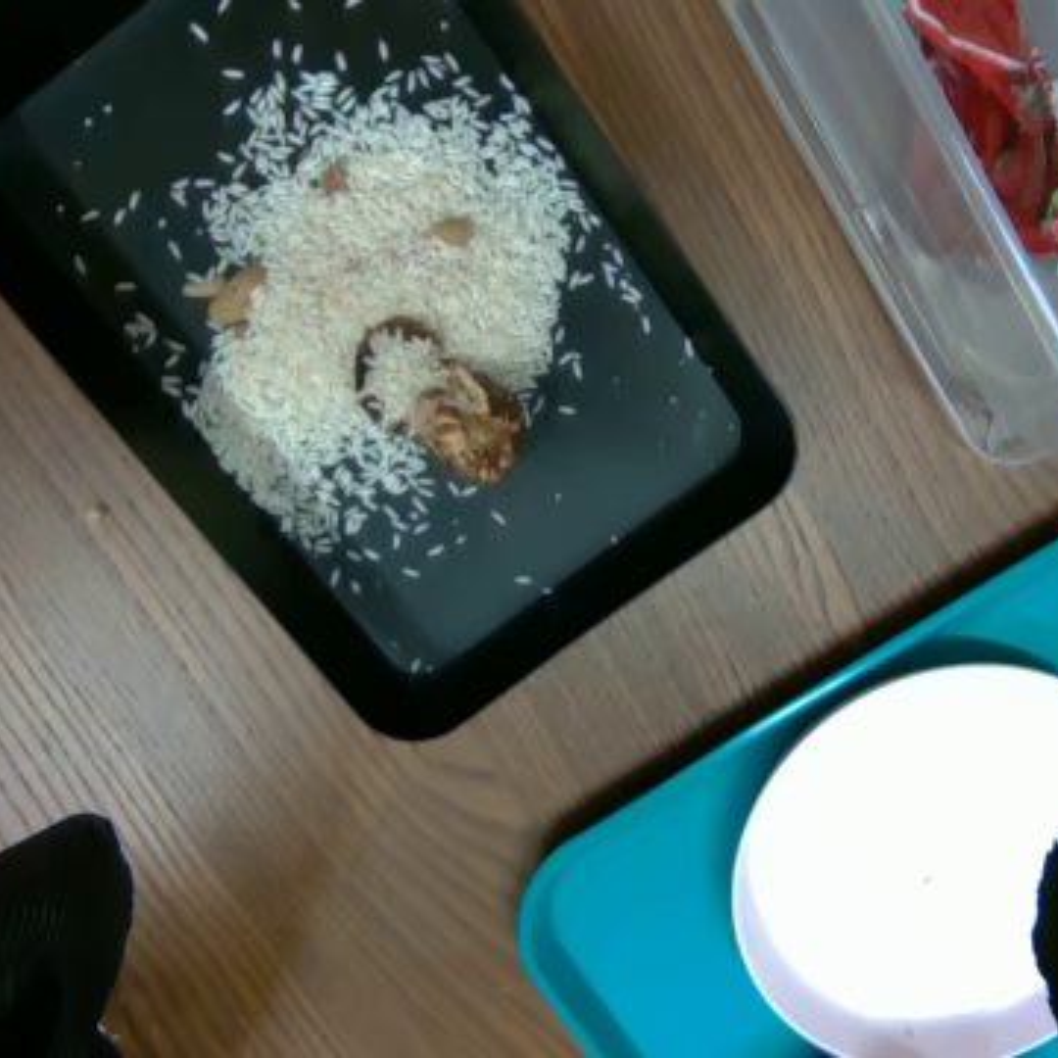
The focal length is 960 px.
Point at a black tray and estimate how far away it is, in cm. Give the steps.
Pixel: (60, 83)
Edge pixels: (125, 440), (576, 101)
Apparent size = sqrt((576 - 125)^2 + (440 - 101)^2) = 564 px
Physical size: about 20.0 cm
Distance = focal length * physical size / apparent size = 960 * 20.0 / 564 = 34.0 cm
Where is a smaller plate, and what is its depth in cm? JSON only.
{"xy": [980, 762], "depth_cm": 40.0}
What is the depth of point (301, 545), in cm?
36.1
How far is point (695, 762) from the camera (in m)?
0.384
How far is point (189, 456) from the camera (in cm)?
34.8
